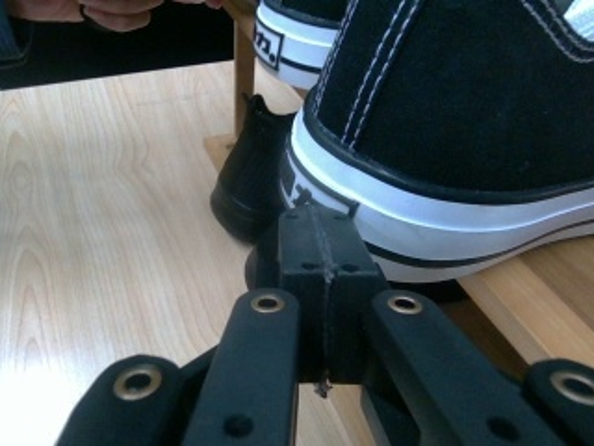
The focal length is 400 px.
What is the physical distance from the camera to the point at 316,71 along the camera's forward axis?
19.1 cm

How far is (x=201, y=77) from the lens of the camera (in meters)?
0.559

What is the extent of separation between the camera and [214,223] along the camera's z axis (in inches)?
15.16

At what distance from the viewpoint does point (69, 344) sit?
28.8 centimetres

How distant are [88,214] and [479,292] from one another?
0.346 m

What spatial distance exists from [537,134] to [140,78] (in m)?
0.526

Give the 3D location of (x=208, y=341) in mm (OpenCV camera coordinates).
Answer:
(-68, 91, 307)

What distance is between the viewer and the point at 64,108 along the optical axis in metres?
0.473

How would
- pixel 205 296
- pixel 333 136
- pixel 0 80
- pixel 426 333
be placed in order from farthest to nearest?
pixel 0 80 → pixel 205 296 → pixel 333 136 → pixel 426 333

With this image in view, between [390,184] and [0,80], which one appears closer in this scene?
[390,184]

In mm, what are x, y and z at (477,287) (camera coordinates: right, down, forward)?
(67, 24, 154)

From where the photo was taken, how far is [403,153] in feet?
0.453

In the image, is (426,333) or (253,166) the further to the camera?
(253,166)

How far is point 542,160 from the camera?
137mm

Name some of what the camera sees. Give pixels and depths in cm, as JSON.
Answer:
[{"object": "dark boot", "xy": [251, 186], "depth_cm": 32.7}]

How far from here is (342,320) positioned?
0.082 meters

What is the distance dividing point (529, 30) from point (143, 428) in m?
0.137
